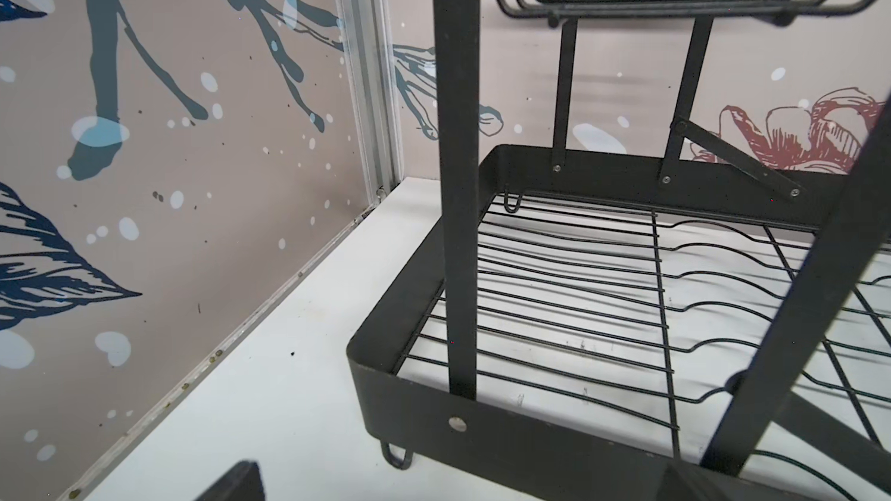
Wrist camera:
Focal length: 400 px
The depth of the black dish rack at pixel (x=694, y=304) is 290 mm.
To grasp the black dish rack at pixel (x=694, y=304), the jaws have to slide right.
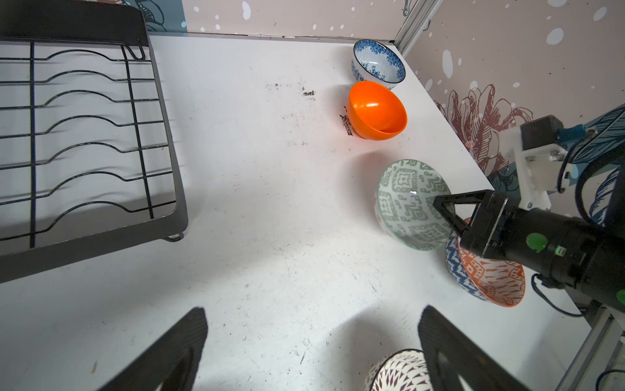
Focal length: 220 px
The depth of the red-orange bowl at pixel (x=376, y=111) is 412 mm.
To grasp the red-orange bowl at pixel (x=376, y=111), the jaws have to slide right.
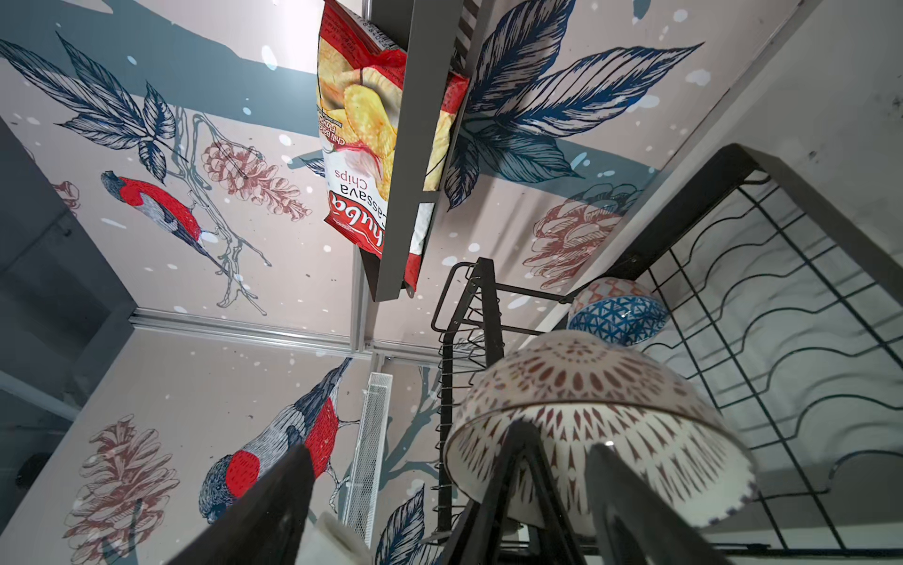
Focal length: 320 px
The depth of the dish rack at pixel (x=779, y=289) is 279 mm.
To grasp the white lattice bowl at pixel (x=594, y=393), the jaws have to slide right.
